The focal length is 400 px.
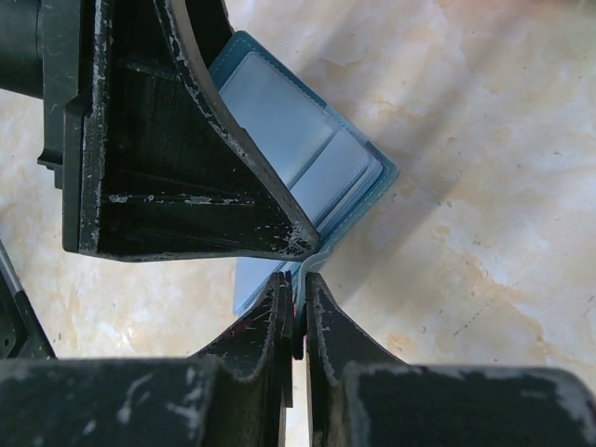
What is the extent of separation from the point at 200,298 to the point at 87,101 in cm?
17.5

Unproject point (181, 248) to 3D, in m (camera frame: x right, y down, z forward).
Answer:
(-0.041, 0.009, 0.144)

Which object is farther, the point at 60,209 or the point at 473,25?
the point at 60,209

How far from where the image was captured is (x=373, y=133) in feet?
0.71

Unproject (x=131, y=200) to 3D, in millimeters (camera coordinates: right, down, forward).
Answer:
(-51, -7, 126)

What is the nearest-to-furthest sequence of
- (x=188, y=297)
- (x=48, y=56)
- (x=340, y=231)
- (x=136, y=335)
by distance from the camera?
(x=48, y=56) → (x=340, y=231) → (x=188, y=297) → (x=136, y=335)

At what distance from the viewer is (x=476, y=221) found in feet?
0.60

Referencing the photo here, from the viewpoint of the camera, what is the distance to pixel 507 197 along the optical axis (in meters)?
0.18

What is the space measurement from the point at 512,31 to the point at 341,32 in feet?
0.31

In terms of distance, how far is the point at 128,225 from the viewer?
13.7cm

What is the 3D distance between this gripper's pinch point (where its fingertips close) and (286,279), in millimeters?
18

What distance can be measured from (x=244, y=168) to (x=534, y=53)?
14.8 centimetres

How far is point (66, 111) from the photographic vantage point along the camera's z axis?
10.4cm

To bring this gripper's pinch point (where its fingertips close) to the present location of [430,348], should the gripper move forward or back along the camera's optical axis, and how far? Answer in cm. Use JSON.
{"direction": "forward", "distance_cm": 3.6}

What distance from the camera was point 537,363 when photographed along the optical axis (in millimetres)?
162

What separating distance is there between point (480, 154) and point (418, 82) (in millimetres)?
52

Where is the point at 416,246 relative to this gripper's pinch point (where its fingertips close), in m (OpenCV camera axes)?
(0.057, -0.010, 0.046)

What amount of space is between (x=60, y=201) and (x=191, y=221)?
0.28 m

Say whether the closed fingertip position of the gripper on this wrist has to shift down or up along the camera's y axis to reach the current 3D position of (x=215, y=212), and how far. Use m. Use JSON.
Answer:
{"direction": "up", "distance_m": 0.025}

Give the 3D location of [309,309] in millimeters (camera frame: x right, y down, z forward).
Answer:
(3, 22, 104)

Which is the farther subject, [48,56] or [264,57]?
[264,57]

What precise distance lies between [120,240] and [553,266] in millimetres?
169

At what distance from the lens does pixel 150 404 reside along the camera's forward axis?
0.104 feet

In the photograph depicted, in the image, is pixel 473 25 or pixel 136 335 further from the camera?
pixel 136 335

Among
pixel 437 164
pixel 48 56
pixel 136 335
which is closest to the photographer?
pixel 48 56

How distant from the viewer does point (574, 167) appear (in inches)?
6.53

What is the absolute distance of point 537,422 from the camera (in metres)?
0.03
